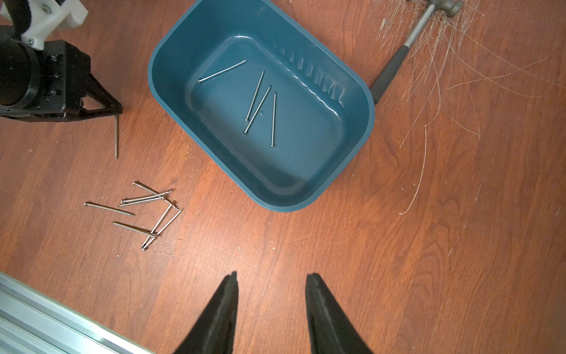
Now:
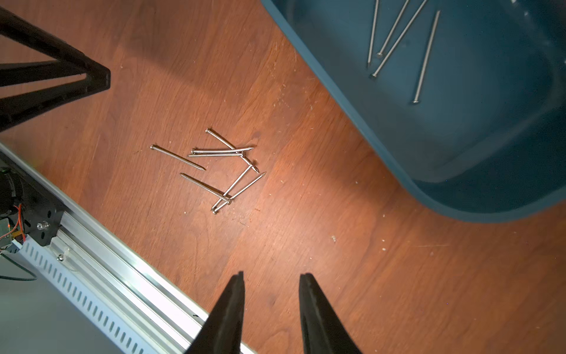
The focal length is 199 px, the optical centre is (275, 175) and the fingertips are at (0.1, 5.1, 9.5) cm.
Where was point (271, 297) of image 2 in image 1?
[198, 312]
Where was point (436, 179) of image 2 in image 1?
[292, 192]
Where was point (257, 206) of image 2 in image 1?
[180, 236]
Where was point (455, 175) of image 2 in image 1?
[302, 187]
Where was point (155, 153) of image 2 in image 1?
[89, 208]
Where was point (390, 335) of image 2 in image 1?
[290, 315]
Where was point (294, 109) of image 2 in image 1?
[200, 159]
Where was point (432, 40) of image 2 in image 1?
[274, 109]
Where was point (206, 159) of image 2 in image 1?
[135, 206]
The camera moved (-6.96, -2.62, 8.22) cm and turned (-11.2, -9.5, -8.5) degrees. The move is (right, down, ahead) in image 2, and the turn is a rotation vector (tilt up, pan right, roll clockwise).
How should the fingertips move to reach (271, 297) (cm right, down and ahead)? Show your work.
Match in image 1: (198, 312)
Lens distortion: small
Without the rotation = (198, 312) rotated by (11.2, 9.5, 8.5) degrees = (226, 247)
Parallax in y = 247 − 297 = -50 px
Pixels from centre = 247 − 175 = 72 px
Depth = (focal length × move down − pixels from centre × move ahead) ÷ parallax = (199 × (-2.62) − 72 × 8.22) ÷ (-50) = (-521.38 − 591.84) ÷ (-50) = -1113.22 ÷ (-50) = 22.3 cm
Right of the camera ≈ -0.5 cm
Down from the camera ≈ 12.8 cm
Offset = (right, down, depth) − fingertips = (-0.5, 12.8, 22.3) − (0.1, 5.1, 9.5) = (-0.6, 7.7, 12.8) cm
Would closing now pinch that exact spot? no
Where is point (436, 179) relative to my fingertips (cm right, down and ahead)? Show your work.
Match in image 1: (292, 192)
Lens distortion: small
Without the rotation = (292, 192) rotated by (11.2, 9.5, 8.5) degrees = (326, 158)
Parallax in x = 326 − 436 = -110 px
Pixels from centre = 326 − 275 = 51 px
Depth = (focal length × move right − pixels from centre × move ahead) ÷ parallax = (199 × (-6.96) − 51 × 8.22) ÷ (-110) = (-1385.04 − 419.22) ÷ (-110) = -1804.26 ÷ (-110) = 16.4 cm
Right of the camera = (x − centre x) × depth ÷ focal length = (436 − 275) × 16.4 ÷ 199 = 13.3 cm
Down from the camera = (y − centre y) × depth ÷ focal length = (179 − 175) × 16.4 ÷ 199 = 0.3 cm
Offset = (right, down, depth) − fingertips = (13.3, 0.3, 16.4) − (0.1, 5.1, 9.5) = (13.2, -4.8, 6.9) cm
Would closing now pinch that exact spot? no
